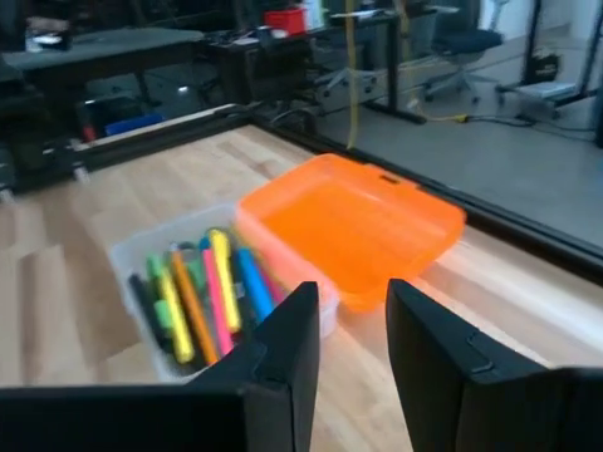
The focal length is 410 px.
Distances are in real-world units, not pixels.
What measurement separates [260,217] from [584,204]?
221.7 cm

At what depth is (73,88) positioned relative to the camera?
968 millimetres

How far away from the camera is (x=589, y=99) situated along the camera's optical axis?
10.314 ft

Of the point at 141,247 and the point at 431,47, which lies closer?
the point at 141,247

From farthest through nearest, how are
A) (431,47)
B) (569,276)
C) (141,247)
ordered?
1. (431,47)
2. (141,247)
3. (569,276)

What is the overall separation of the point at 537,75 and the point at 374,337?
3.868m

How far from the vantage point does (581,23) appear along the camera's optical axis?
137.58 inches

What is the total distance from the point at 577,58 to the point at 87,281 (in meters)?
4.384

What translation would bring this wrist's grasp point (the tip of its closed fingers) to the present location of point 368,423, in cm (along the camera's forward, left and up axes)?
(13.9, -2.8, -10.3)

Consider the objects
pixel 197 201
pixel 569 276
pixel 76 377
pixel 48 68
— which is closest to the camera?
pixel 76 377

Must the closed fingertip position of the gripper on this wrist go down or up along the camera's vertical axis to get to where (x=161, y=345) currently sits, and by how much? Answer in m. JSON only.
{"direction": "down", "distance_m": 0.066}

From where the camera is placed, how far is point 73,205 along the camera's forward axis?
57.5 cm

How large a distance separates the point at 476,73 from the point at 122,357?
4.460 meters

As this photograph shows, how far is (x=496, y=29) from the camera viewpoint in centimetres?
380.9

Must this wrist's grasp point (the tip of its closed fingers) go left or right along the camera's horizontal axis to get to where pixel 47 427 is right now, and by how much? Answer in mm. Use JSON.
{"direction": "left", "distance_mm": 35}

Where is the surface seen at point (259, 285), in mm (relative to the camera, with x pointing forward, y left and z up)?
(342, 35, -50)

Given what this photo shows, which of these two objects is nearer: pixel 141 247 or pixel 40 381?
pixel 40 381

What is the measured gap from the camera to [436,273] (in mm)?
360

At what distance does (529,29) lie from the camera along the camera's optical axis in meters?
3.340

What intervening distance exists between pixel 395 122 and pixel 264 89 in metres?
1.166

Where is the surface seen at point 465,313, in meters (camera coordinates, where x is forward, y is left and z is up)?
(0.315, -0.129, -0.069)

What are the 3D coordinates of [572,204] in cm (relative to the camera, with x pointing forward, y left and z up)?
(207.8, -141.9, 11.5)

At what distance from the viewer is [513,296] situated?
0.322 m

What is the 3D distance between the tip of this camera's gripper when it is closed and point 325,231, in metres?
0.310

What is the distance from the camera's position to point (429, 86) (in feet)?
12.779

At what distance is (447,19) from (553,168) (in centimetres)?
195.8

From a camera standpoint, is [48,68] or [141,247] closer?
[141,247]
